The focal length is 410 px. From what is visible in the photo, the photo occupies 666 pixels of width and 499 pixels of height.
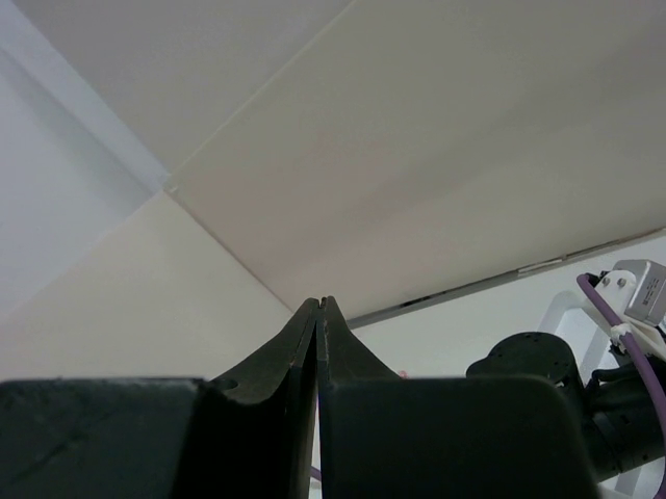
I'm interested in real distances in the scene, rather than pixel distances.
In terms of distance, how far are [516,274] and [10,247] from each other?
0.951 meters

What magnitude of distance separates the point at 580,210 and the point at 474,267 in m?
0.227

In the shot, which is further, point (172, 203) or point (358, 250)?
point (172, 203)

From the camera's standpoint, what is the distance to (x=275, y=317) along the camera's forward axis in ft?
3.621

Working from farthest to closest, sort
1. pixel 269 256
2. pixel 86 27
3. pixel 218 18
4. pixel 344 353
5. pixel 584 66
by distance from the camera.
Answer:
1. pixel 269 256
2. pixel 86 27
3. pixel 218 18
4. pixel 584 66
5. pixel 344 353

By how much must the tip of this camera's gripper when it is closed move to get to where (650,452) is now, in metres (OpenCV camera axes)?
(0.219, 0.116, 0.126)

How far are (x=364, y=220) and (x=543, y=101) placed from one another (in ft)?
1.297

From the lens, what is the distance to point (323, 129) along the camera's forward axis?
760 mm

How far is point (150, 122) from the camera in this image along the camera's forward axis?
0.901 meters

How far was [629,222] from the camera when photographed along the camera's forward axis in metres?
0.666

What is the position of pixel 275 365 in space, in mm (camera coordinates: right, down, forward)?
(-12, 23, 85)

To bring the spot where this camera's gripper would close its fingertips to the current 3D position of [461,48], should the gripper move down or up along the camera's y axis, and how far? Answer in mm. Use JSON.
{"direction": "up", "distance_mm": 316}

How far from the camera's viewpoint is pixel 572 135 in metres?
0.614

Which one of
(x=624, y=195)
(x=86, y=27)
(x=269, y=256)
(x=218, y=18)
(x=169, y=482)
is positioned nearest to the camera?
(x=169, y=482)

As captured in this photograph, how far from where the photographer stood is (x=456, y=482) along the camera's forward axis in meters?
0.029

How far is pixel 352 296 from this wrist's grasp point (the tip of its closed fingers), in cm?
90.2

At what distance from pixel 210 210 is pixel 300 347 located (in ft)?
3.220

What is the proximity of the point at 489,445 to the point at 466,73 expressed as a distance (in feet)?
2.205

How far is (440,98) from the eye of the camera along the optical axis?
64.8 cm

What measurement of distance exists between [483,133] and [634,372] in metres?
0.460

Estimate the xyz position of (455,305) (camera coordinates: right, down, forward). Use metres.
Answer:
(0.245, 0.107, 0.836)

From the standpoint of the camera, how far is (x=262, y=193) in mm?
921

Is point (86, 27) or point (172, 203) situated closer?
point (86, 27)

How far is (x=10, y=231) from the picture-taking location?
759 mm

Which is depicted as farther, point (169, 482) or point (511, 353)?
point (511, 353)

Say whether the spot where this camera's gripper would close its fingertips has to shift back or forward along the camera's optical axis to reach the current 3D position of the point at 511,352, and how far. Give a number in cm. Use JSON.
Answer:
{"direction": "forward", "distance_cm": 14.1}

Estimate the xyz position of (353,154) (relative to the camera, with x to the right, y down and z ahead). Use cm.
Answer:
(3.4, -18.4, 77.1)
